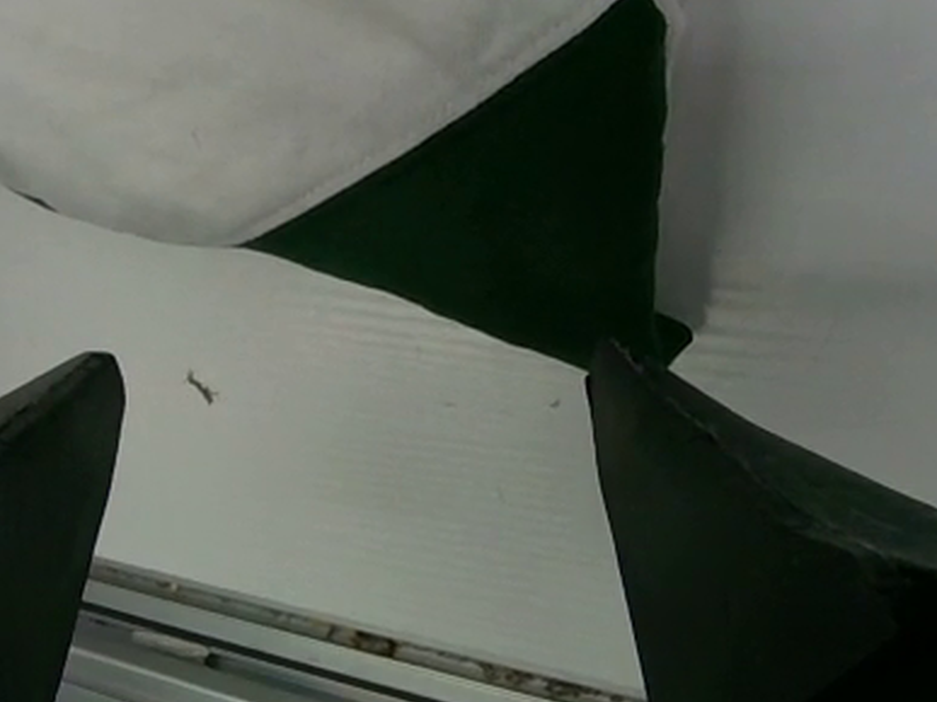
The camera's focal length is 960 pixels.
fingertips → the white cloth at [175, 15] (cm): 10
